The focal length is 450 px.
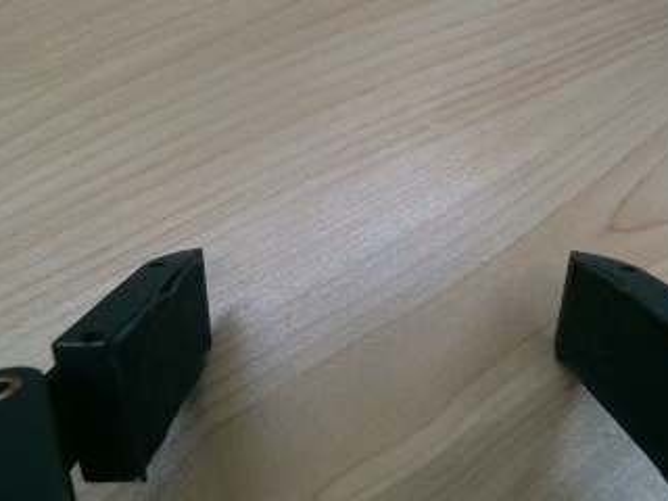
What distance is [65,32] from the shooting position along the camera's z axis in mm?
153

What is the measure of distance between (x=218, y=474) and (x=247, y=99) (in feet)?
0.336

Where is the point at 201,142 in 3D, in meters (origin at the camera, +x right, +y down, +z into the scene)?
(-0.038, -0.031, 0.130)

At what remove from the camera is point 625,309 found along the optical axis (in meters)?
0.071

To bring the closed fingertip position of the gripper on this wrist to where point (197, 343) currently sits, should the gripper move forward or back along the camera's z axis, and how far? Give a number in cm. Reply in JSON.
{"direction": "back", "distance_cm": 2.9}

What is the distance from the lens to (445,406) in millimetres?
95

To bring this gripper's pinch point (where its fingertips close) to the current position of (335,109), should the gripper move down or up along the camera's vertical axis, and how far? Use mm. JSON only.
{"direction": "up", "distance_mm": 50}

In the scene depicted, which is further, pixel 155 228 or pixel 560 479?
pixel 155 228

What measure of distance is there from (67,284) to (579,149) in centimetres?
14.0

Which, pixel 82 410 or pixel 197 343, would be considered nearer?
pixel 82 410

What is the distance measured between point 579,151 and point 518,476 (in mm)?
89

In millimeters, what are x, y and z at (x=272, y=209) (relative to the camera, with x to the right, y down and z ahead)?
(-16, -11, 119)

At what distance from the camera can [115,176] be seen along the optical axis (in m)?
0.125

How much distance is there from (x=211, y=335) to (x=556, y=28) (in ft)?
0.489

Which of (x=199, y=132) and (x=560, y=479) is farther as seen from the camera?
(x=199, y=132)

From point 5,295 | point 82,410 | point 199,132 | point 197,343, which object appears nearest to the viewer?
point 82,410

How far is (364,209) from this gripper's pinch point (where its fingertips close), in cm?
1.9

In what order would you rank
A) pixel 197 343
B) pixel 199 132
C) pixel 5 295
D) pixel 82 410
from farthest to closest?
pixel 199 132 → pixel 5 295 → pixel 197 343 → pixel 82 410

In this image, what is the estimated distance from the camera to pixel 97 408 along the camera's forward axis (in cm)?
6.2

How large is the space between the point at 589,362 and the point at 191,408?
0.258 feet

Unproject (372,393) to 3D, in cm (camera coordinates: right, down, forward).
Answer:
(0.8, 3.1, 9.7)

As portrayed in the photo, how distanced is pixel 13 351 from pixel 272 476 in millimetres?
65

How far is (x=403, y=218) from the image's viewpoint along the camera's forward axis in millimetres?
117

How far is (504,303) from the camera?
0.106m

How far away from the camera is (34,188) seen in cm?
12.3

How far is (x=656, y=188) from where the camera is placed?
12.1cm

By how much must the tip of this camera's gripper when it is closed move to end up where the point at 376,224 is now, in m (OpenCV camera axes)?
(0.000, -0.014, 0.003)
